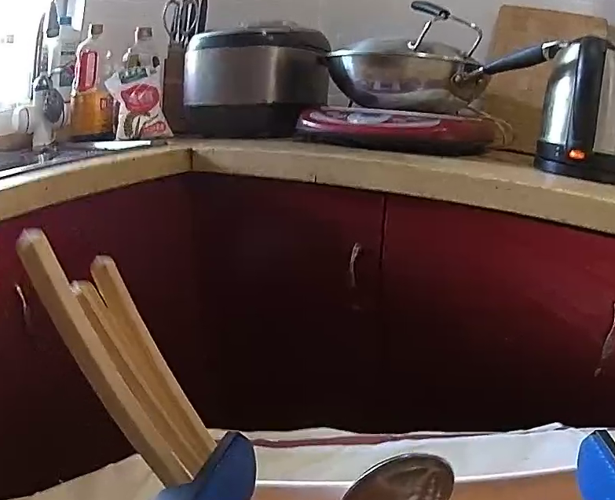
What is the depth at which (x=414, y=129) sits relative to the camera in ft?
2.382

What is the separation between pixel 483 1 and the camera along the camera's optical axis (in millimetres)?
1009

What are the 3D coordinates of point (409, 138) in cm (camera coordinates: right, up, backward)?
(15.3, 17.5, -72.9)

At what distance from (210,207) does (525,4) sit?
842 millimetres

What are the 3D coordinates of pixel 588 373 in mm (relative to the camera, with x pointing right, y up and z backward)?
(361, -156, -536)

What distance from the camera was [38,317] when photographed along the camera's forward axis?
577 millimetres

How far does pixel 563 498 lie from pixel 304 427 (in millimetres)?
718

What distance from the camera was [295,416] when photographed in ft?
2.719

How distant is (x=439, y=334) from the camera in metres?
0.642

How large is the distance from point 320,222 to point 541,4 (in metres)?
0.777

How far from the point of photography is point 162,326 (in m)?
0.805

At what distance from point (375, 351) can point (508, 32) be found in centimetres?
79.4

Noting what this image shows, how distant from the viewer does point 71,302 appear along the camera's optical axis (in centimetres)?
9.9

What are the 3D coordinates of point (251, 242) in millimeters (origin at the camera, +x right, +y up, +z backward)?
(-90, 13, -781)

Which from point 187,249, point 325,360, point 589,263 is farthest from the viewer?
point 187,249

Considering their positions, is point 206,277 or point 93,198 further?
point 206,277

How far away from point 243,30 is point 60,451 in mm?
778

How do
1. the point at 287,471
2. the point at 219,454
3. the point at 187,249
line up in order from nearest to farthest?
the point at 219,454, the point at 287,471, the point at 187,249

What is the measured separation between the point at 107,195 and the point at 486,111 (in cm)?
78.4

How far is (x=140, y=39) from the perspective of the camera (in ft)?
3.428

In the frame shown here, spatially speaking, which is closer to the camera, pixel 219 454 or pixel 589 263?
pixel 219 454

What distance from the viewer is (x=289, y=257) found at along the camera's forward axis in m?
0.748

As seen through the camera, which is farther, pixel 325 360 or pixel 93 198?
pixel 325 360
